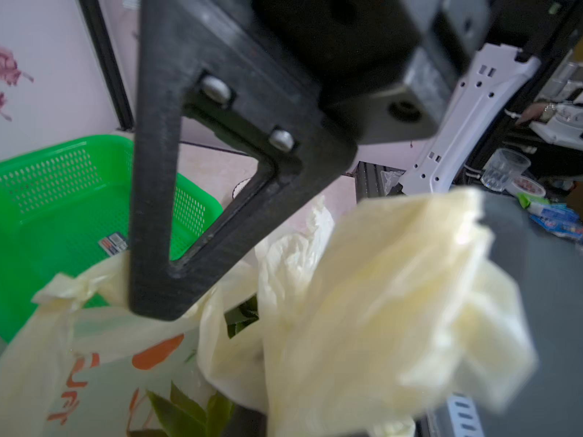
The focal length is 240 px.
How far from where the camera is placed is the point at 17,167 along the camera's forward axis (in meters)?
0.41

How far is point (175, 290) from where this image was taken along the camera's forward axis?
0.07 metres

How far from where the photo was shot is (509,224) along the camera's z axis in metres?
0.62

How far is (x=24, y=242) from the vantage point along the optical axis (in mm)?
415

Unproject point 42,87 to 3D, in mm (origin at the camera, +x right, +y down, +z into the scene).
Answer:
(-552, -271, 527)

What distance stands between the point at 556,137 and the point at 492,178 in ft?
1.87

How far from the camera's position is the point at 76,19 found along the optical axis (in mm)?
563

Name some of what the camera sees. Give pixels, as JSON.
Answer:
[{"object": "handle wad", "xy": [392, 295]}]

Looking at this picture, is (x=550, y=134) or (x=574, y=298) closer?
(x=574, y=298)

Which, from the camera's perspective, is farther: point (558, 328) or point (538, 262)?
point (538, 262)

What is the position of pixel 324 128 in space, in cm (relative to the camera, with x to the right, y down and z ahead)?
(0.9, -2.3, 6.7)

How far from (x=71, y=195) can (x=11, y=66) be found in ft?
0.87

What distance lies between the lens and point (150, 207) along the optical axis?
6.3 centimetres

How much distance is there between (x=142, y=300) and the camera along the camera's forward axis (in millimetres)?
72

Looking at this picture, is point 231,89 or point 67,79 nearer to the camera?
point 231,89

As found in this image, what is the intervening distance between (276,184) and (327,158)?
17 millimetres

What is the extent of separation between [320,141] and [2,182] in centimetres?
59.9

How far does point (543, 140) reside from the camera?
1026 millimetres
